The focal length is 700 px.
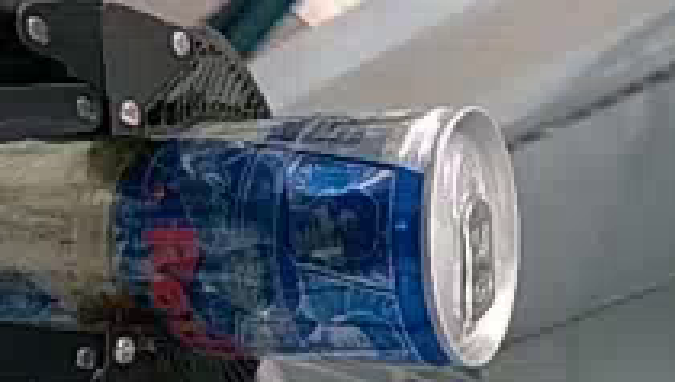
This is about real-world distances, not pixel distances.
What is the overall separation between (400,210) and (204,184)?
0.135 feet

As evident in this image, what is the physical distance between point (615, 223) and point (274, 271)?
1.209 ft

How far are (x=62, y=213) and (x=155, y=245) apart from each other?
2.3 centimetres

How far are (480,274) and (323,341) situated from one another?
3.4 centimetres

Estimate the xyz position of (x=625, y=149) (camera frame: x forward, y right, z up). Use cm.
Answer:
(36.9, 16.0, 2.4)

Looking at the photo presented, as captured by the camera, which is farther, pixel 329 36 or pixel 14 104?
pixel 329 36

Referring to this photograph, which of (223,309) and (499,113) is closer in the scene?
(223,309)

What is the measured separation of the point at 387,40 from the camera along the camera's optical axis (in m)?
0.308

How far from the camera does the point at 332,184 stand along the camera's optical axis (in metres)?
0.130

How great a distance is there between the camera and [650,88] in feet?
1.068

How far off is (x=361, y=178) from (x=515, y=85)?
0.694ft

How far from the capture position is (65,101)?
13.5 cm

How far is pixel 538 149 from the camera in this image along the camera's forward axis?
14.22 inches

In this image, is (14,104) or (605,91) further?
(605,91)

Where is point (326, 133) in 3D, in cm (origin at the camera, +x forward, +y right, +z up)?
(13.9, -0.2, 1.1)

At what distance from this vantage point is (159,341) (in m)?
0.150

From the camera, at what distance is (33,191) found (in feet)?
0.520

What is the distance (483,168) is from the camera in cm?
14.3

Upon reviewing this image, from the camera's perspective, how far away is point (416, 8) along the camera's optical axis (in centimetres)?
30.7

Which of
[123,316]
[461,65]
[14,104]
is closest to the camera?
[14,104]

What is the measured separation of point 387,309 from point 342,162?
2.8cm

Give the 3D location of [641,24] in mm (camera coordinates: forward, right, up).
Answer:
(291, 132, 74)

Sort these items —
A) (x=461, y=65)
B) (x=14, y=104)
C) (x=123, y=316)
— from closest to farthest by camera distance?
(x=14, y=104) → (x=123, y=316) → (x=461, y=65)
